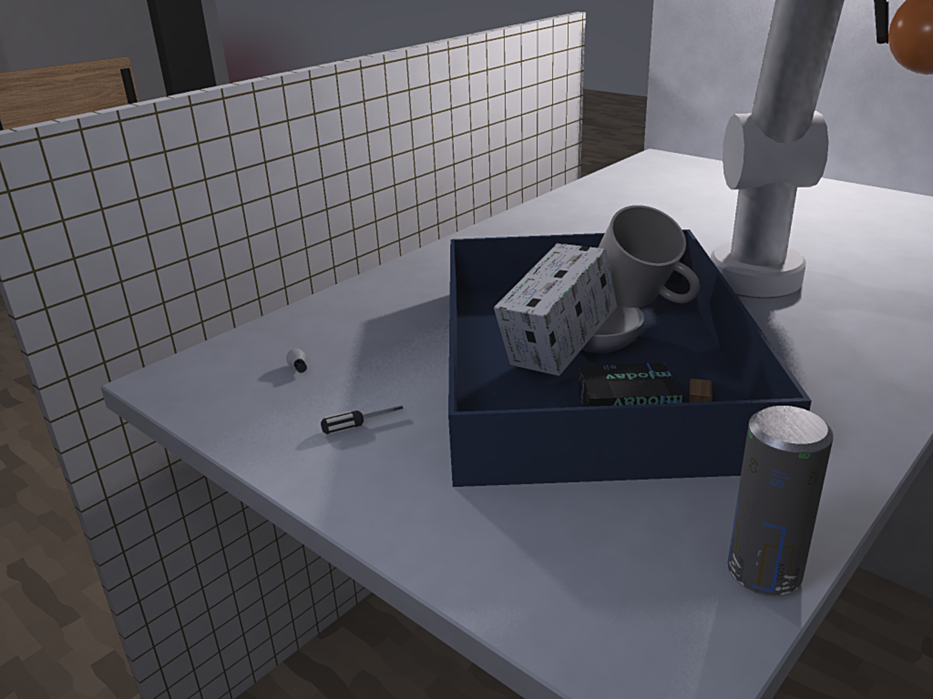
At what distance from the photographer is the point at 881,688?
1.420 metres

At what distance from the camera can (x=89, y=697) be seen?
1.468 meters

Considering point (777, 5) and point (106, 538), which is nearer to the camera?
point (777, 5)

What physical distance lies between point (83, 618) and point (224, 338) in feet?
3.207

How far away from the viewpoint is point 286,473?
0.741 m

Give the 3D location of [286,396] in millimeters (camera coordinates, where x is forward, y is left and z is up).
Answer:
(858, 188, -49)

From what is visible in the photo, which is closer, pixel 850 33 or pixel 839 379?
pixel 839 379

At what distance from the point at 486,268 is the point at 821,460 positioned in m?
0.579

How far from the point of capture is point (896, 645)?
58.98 inches

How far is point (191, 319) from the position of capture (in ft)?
3.794

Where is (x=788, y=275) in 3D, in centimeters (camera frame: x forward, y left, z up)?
(100.1, -39.3, 9.1)

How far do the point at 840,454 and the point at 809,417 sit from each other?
21.5 cm

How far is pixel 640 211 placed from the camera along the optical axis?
35.77 inches

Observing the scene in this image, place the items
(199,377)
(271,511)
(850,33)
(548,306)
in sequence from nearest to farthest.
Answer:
(271,511) < (548,306) < (199,377) < (850,33)

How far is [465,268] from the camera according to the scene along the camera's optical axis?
104.3cm

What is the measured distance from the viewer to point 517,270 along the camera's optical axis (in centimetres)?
104.6

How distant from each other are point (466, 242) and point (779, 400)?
0.467 meters
